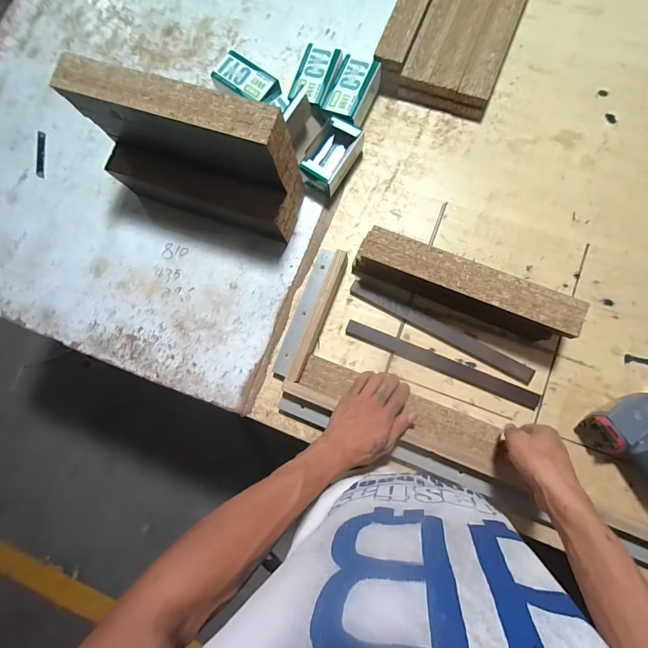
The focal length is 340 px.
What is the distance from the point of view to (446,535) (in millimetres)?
268

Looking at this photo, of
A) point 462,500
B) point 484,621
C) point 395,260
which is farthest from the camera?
point 395,260

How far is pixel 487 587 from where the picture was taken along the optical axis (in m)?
0.21

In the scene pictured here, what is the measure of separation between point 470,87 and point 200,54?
0.51 m

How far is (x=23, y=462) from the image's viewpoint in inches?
50.98

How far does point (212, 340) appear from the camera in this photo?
580 mm

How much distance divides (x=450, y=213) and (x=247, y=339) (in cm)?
40.2

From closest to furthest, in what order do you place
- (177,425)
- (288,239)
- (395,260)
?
(395,260) → (288,239) → (177,425)

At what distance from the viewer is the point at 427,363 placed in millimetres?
546

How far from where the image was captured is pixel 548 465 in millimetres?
367

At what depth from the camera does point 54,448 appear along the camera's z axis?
1.35 metres

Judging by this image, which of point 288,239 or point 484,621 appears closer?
point 484,621

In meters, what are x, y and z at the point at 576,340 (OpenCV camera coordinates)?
(0.389, 0.025, 0.522)

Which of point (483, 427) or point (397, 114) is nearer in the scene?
point (483, 427)

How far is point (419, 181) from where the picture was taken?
1.907 feet

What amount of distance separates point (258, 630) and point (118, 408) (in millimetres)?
1509

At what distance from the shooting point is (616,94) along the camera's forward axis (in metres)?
0.56

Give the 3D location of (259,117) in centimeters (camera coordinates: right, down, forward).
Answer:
(-7.7, -24.6, 40.3)

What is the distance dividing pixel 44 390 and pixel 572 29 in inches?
73.91

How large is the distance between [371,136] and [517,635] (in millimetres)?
651

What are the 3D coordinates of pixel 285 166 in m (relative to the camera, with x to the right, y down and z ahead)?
(-0.054, -0.221, 0.476)

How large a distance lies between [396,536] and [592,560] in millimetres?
210

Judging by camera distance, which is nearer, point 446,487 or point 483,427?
point 446,487
